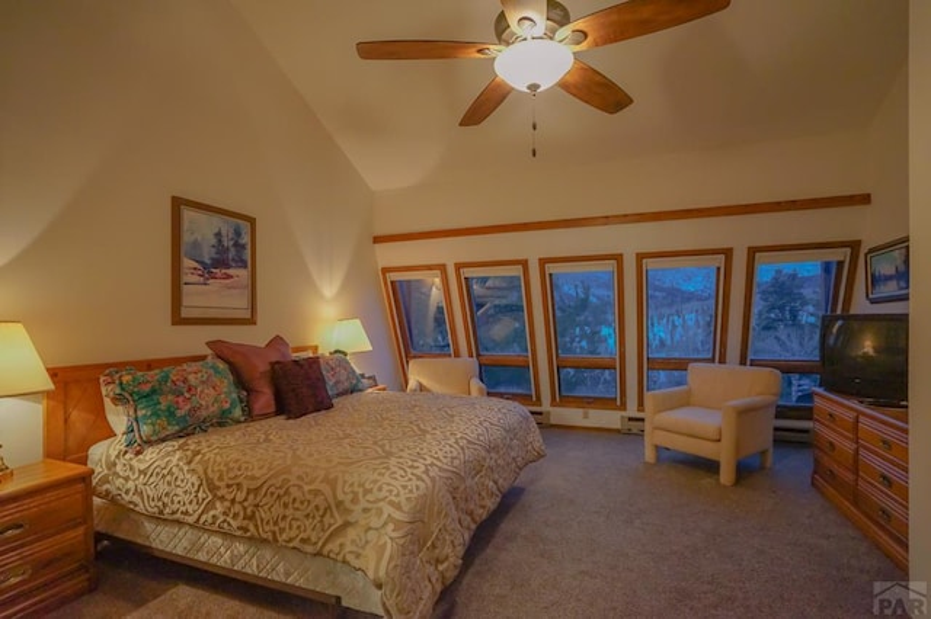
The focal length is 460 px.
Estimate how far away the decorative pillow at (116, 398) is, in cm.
236.7
